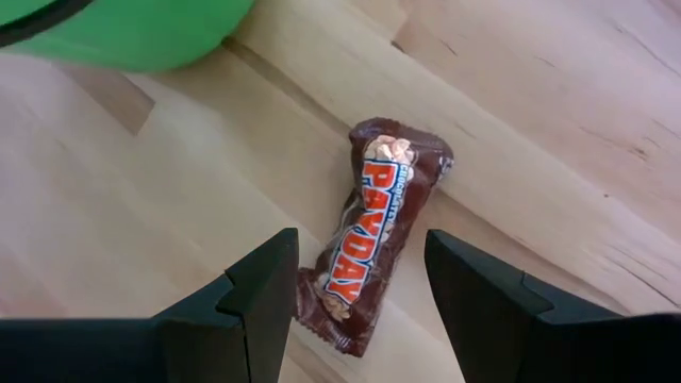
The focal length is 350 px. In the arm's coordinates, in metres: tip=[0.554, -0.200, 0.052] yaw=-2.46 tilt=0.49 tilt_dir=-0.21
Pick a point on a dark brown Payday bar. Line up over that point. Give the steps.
Dark brown Payday bar: at (366, 230)
Where the gripper would land: (385, 239)
Gap right in the image ~ -0.007 m
Gap up in the image ~ 0.003 m
Image right, in the arm's axes = (cos(yaw), sin(yaw)) = (cos(-2.46), sin(-2.46)) = (-0.777, -0.630)
Image up, in the arm's axes = (-sin(yaw), cos(yaw)) = (0.630, -0.777)
Move = gap right * image right + gap up * image up = -0.007 * (-0.777, -0.630) + 0.003 * (0.630, -0.777) = (0.007, 0.002) m
New position = tip + move = (0.554, -0.200) + (0.007, 0.002) = (0.561, -0.198) m
Distance to move = sqrt(0.007**2 + 0.002**2) = 0.007 m
Lined up before the move (within 0.02 m)? 0.007 < 0.02, so yes
